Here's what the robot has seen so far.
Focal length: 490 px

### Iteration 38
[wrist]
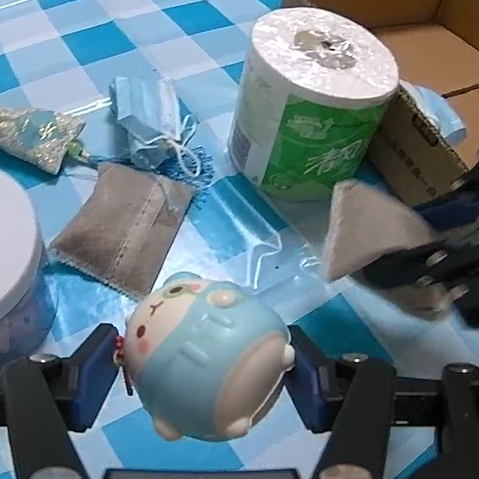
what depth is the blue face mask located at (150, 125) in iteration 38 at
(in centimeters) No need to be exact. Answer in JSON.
{"value_cm": 33}

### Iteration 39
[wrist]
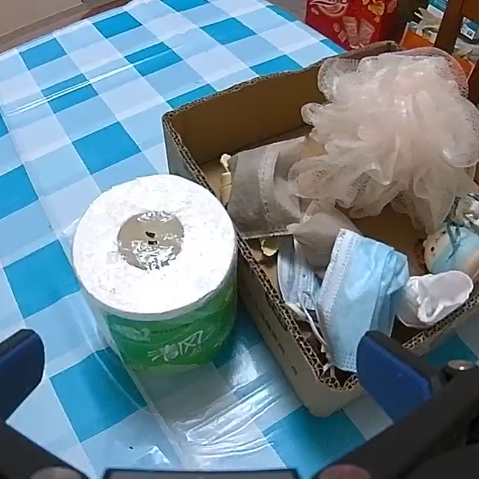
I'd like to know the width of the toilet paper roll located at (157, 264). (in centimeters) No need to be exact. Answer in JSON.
{"value_cm": 9}
